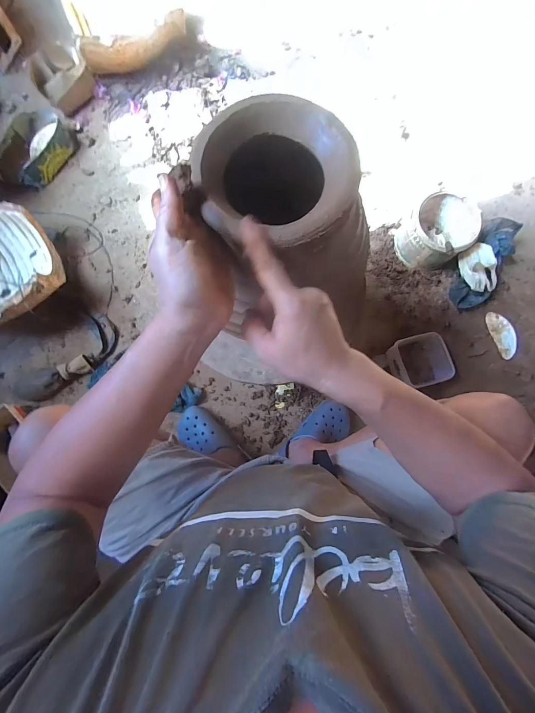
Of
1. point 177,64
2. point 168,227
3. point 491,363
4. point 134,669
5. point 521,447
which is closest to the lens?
point 134,669

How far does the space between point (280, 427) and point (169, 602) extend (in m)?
0.64

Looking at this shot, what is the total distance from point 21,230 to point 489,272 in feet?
4.17

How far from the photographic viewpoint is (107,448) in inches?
10.94

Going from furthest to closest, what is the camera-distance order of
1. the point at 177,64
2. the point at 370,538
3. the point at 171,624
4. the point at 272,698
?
the point at 177,64
the point at 370,538
the point at 171,624
the point at 272,698

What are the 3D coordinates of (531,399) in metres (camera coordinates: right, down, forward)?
(0.709, 0.115, 0.815)

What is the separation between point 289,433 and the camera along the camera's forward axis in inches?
32.62

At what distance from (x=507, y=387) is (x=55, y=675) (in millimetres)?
1027

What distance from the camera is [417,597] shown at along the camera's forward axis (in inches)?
8.00

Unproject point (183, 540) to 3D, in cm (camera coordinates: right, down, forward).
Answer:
(-7.5, 16.4, 26.9)

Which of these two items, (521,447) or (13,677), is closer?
(13,677)

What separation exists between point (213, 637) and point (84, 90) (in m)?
1.40

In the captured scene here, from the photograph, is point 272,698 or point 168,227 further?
point 168,227

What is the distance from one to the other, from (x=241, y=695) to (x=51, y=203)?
3.939 feet

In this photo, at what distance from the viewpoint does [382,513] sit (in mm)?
497

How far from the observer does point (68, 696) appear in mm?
154

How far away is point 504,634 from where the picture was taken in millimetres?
176

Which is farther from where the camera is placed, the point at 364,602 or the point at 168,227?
the point at 168,227

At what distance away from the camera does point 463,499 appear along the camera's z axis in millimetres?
309

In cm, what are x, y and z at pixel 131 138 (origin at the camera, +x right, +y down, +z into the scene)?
(-43.7, -69.7, 95.7)

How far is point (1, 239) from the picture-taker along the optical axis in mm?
819

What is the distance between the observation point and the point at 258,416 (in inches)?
32.82

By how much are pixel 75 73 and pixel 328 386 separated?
1.32 metres
